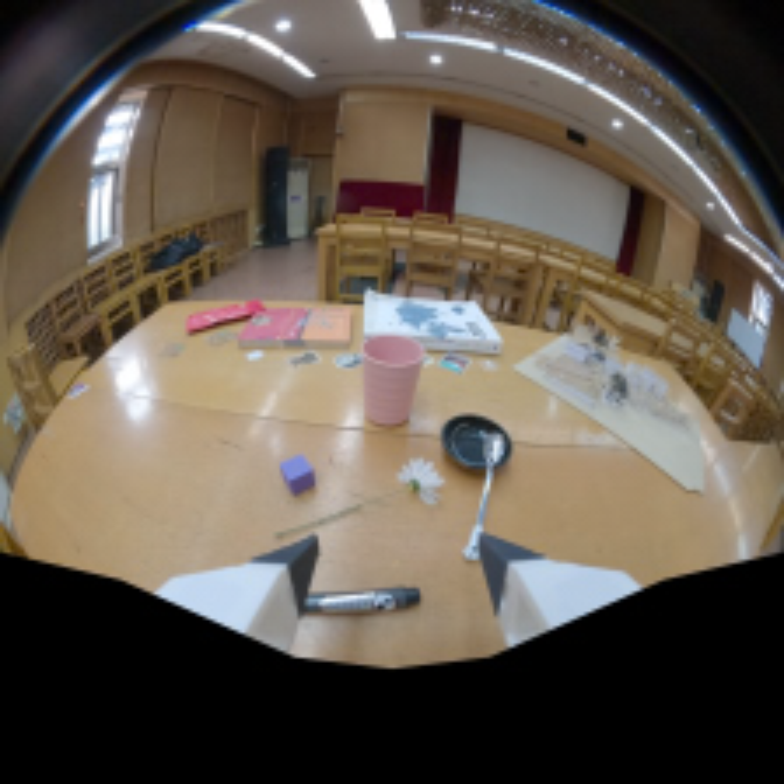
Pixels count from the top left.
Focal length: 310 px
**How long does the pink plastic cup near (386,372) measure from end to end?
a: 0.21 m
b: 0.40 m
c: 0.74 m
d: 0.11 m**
d: 0.11 m

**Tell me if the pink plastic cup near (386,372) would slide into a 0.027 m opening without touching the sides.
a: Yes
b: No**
b: No

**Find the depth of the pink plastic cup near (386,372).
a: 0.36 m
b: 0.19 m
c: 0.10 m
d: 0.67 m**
a: 0.36 m

